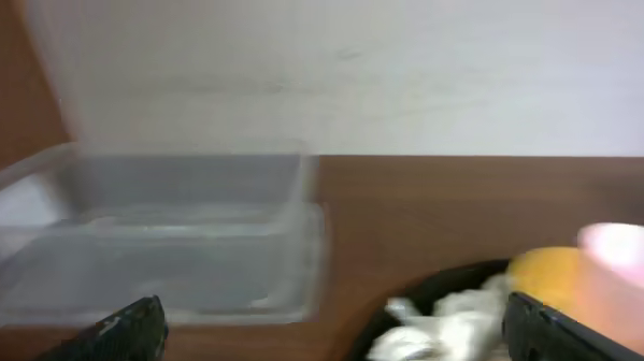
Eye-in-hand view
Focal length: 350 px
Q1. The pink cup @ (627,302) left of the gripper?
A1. no

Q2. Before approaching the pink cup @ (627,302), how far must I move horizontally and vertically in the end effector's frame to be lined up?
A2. You'd move 18.9 centimetres right and 9.3 centimetres down.

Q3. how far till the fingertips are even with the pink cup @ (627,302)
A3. Something like 10.0 centimetres.

